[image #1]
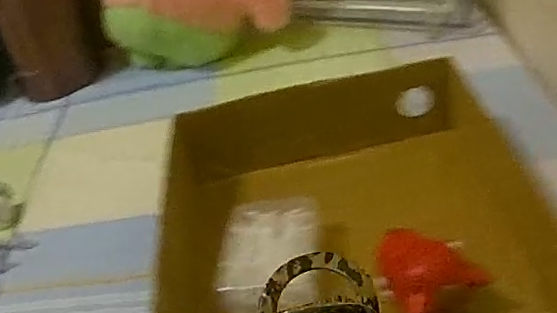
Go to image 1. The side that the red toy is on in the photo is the right.
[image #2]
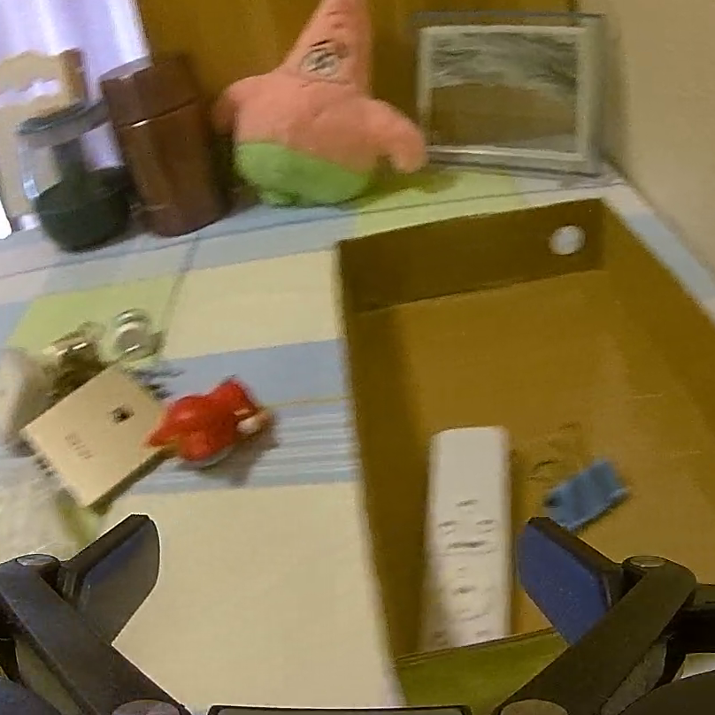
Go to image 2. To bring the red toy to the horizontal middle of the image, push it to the right.
